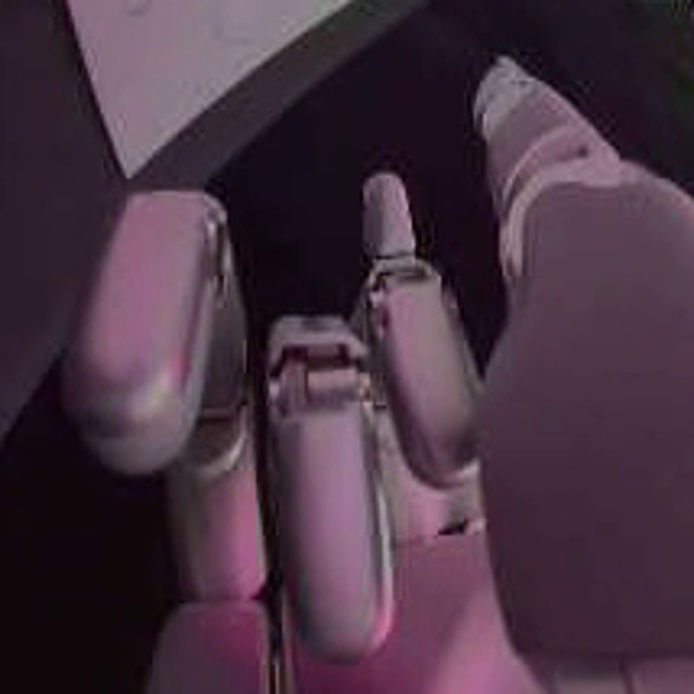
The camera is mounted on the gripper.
[request] Estimate how far from the lens point 192,105 is. Report lengths in m. Reply in plain English.
[reply] Around 0.218 m.
[request] In this picture, how far from the camera is point 316,40, in m? Reply in plain English.
[reply] I'd say 0.291 m.
[request] What's the depth to point 238,47, in m? Reply in plain English.
[reply] Its depth is about 0.213 m.
[request] Between point 163,76 and point 192,105, how far is it, in m? Reply in plain English.
[reply] roughly 0.034 m
[request] Compute the depth of point 163,76 in camera coordinates. Report lengths in m. Reply in plain English.
[reply] I'd estimate 0.184 m.
[request] Please identify which of point 167,40 and point 173,85 is nearest the camera. Reply in plain English.
[reply] Looks like point 167,40.
